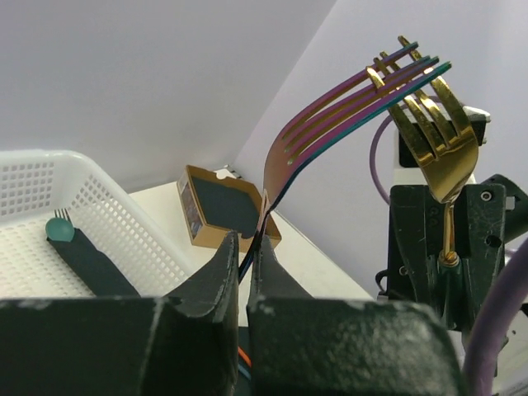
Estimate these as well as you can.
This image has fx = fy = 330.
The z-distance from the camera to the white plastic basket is 48.0 cm.
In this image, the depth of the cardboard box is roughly 75.6 cm.
